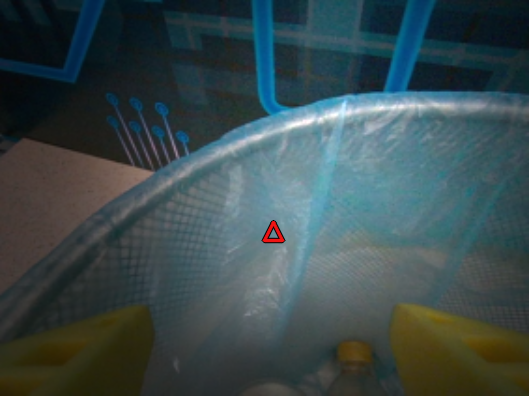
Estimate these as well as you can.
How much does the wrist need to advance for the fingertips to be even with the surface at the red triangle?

0.048 m

